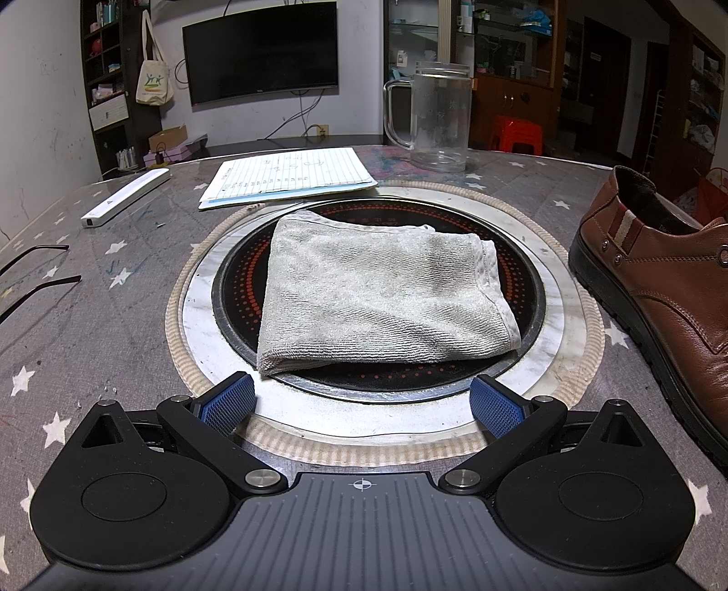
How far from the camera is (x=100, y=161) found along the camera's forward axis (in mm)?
1764

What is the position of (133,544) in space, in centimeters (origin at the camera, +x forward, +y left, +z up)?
(3.5, 3.8, -4.0)

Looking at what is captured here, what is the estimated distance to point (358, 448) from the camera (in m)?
0.130

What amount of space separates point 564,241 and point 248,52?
2.315 m

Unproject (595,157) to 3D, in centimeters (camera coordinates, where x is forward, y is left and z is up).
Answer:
(320.8, -290.0, 174.2)

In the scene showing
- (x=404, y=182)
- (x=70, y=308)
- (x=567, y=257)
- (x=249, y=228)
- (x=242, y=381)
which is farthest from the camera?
(x=404, y=182)

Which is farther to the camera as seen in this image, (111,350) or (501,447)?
(111,350)

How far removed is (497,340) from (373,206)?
0.202 metres

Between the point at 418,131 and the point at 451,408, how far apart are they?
360 millimetres

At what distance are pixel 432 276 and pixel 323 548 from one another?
0.177 meters

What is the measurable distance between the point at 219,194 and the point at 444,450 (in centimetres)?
34.5

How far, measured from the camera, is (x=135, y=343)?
0.172 m

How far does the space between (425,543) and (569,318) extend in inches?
7.66

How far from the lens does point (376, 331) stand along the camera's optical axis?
172mm

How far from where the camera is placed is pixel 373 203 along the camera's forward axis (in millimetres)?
328

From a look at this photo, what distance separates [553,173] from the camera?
0.453 metres

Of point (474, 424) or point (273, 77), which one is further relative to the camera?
point (273, 77)

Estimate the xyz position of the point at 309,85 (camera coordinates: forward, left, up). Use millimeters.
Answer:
(1918, 347, 1411)

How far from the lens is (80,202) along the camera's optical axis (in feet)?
1.339

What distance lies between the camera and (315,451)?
129 mm

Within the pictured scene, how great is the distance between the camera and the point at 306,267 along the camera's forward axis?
219mm

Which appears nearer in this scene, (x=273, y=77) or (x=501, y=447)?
(x=501, y=447)

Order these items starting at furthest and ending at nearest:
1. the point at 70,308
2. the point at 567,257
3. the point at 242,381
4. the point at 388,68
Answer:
1. the point at 388,68
2. the point at 567,257
3. the point at 70,308
4. the point at 242,381
